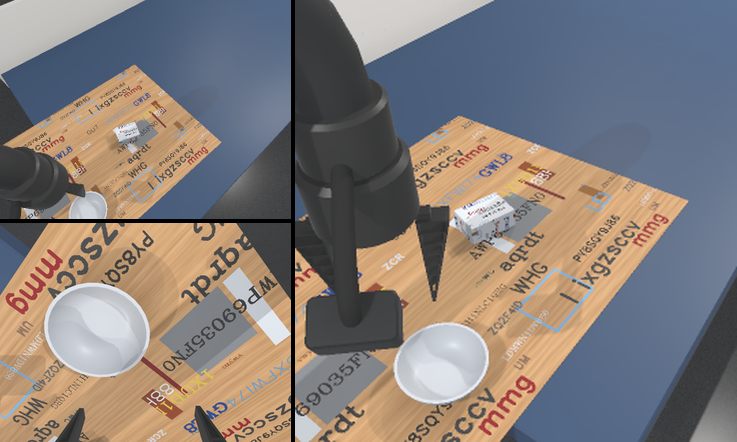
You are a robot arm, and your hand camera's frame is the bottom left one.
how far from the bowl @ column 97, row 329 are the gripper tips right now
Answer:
roughly 9.6 cm
